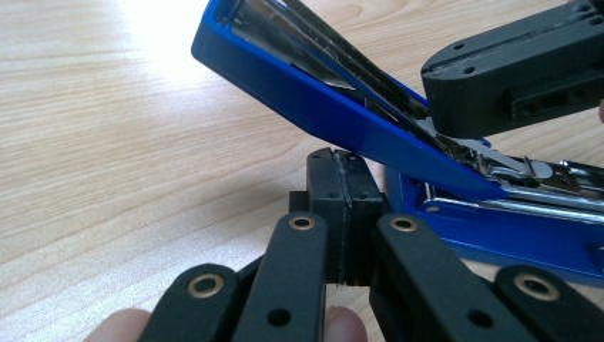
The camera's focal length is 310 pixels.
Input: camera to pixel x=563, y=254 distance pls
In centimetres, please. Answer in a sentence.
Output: The distance from the camera to pixel x=563, y=254 is 12.6 centimetres.
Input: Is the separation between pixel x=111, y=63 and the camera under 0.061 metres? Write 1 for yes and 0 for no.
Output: 0
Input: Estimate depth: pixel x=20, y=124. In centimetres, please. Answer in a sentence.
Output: From where the picture was taken, pixel x=20, y=124 is about 11.8 centimetres away.
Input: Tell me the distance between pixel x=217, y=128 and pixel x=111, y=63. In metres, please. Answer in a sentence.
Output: A string stretched from pixel x=217, y=128 to pixel x=111, y=63 would measure 0.062 metres.
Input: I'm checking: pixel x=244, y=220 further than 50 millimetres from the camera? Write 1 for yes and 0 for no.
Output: 1
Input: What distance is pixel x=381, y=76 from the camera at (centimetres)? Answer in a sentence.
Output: Pixel x=381, y=76 is at a depth of 9.4 centimetres.
